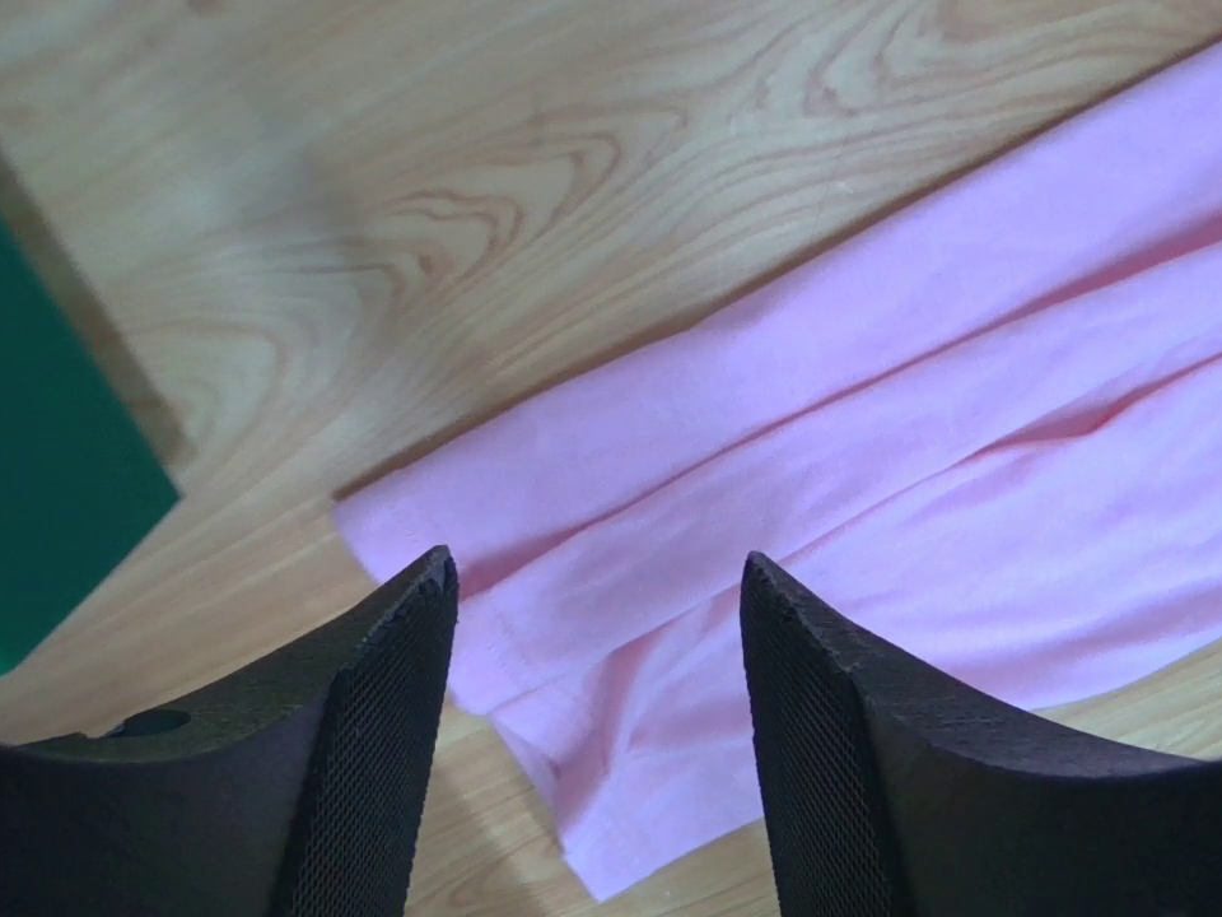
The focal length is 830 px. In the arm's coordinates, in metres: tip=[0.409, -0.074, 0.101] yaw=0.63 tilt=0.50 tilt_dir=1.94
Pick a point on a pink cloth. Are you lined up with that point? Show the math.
Pink cloth: pixel (1038, 418)
Spot straight below the gripper: (553, 410)
Gap right in the picture ≈ 0.152 m
Gap up in the picture ≈ -0.008 m
Picture right, in the arm's axes = (cos(yaw), sin(yaw)) = (cos(0.63), sin(0.63)) = (0.808, 0.589)
Picture up, in the arm's axes = (-sin(yaw), cos(yaw)) = (-0.589, 0.808)
Move = gap right · picture right + gap up · picture up = 0.152 · (0.808, 0.589) + (-0.008) · (-0.589, 0.808) = (0.128, 0.083) m
Target = tip + move = (0.409, -0.074) + (0.128, 0.083) = (0.537, 0.009) m
Length of the move = √(0.128² + 0.083²) = 0.153 m
Lined up (within 0.02 m)? 0.153 ≥ 0.02, so no
